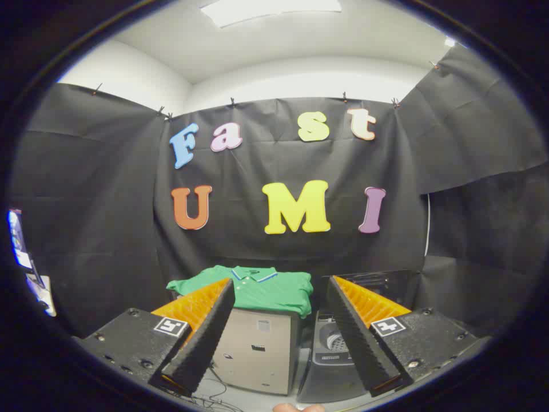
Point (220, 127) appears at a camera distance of 116.0 centimeters.
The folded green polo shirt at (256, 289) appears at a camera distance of 47.6 centimeters.
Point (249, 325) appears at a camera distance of 37.5 centimeters.
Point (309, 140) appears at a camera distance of 104.8 centimeters.
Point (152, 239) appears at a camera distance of 106.0 centimeters.
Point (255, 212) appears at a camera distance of 105.0 centimeters.
